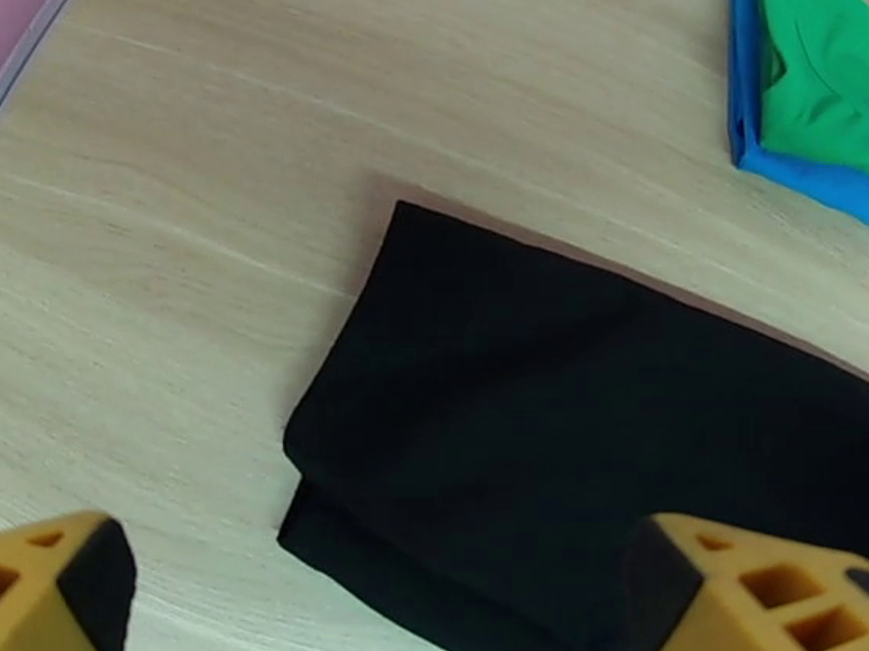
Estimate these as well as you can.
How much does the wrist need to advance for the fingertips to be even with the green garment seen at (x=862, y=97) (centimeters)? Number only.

26.8

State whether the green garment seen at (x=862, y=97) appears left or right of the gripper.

right

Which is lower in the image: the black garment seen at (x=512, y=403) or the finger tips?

the finger tips

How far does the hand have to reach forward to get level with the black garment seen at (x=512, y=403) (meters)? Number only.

0.172

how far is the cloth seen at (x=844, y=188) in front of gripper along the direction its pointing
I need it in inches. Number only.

9.8

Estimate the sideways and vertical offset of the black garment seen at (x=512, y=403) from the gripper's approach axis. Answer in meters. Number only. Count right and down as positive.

0.065, 0.124

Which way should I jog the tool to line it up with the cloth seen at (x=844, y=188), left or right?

right

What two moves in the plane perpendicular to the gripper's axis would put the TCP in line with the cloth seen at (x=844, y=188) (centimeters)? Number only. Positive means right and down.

30.1, 4.0

